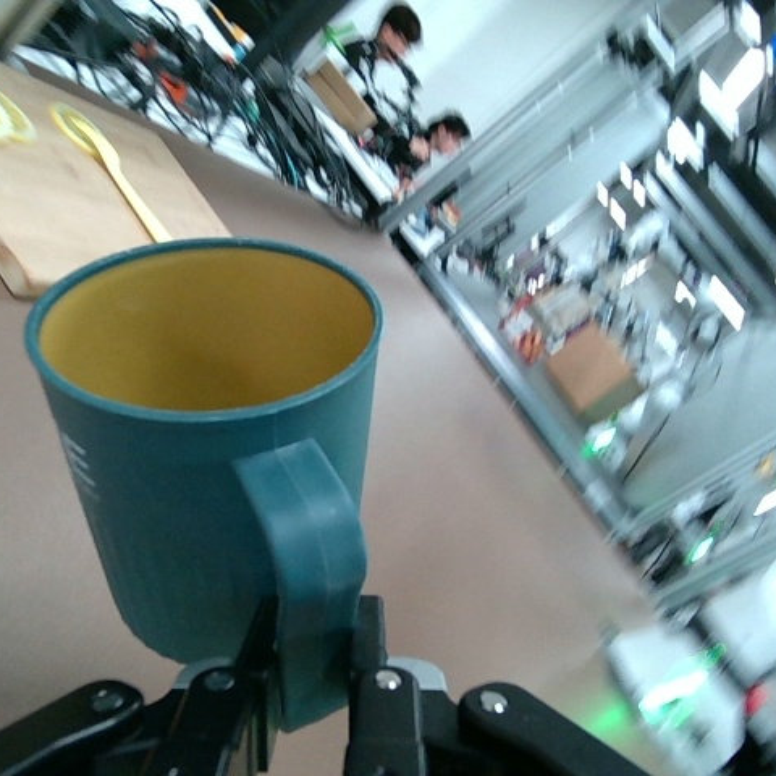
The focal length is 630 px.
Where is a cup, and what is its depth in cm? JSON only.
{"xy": [202, 364], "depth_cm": 19.6}
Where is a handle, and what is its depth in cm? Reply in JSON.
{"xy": [304, 505], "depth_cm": 12.6}
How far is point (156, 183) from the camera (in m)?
0.606
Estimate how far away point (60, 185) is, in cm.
46.1
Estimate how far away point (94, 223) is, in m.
0.465
